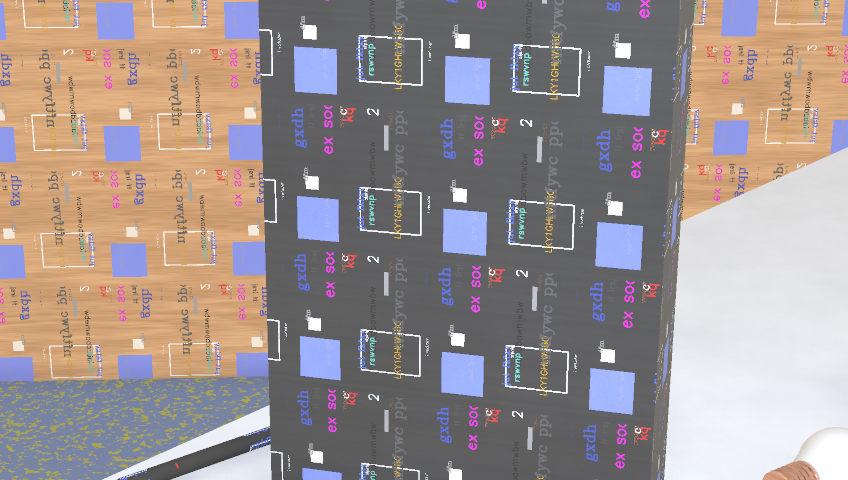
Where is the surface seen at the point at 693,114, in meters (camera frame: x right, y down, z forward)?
(0.515, -0.240, 2.904)

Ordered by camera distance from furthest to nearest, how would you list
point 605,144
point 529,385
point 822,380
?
point 822,380 → point 529,385 → point 605,144

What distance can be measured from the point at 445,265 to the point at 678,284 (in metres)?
0.334

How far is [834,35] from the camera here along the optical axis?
9.422 ft

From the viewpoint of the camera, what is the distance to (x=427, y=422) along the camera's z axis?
23.63 inches

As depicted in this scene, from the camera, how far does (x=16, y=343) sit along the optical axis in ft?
9.726

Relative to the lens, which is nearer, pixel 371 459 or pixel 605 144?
pixel 605 144

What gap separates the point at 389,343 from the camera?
23.38 inches

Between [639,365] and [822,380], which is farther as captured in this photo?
[822,380]

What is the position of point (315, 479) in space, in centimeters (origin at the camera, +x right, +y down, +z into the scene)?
(-4.4, 9.8, 62.2)

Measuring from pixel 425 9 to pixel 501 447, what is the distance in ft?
0.569

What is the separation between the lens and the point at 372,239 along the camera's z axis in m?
0.582

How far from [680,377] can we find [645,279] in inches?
8.21

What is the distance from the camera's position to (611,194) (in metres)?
0.552

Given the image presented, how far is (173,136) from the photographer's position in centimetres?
285.2

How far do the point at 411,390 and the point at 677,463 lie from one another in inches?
5.52

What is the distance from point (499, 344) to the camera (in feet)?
1.908

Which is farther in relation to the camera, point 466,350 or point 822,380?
point 822,380

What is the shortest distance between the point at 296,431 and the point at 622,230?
0.161m

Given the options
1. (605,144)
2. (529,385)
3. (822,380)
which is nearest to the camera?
(605,144)

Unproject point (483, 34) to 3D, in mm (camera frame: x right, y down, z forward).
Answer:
(21, -74, 546)

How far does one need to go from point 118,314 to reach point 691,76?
3.919 ft

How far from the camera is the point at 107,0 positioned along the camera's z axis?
276.4cm
